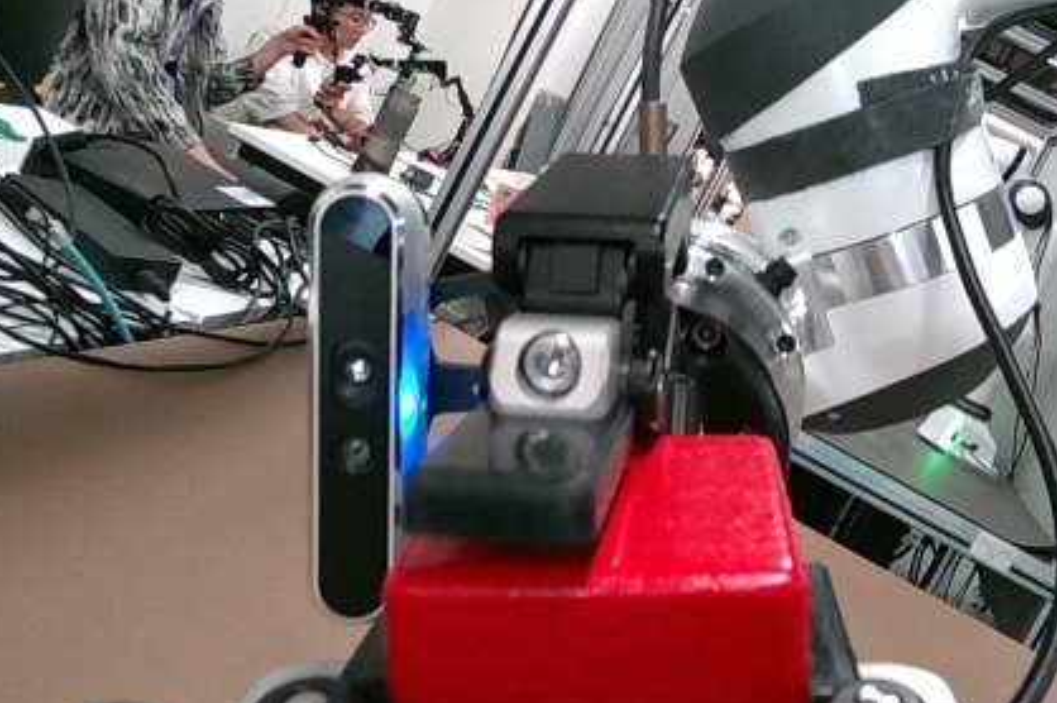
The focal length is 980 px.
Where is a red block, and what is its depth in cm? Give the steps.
Position in the image: (615, 689)
Opposite edges: (388, 638), (807, 638)
Size in pixels = 807 - 388 = 419 px
True size ≈ 4.6 cm
Distance = focal length · true size / size in pixels = 980 · 4.6 / 419 = 10.8 cm
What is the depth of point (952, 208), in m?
0.367
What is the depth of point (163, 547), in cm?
57.6
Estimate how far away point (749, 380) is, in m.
0.286
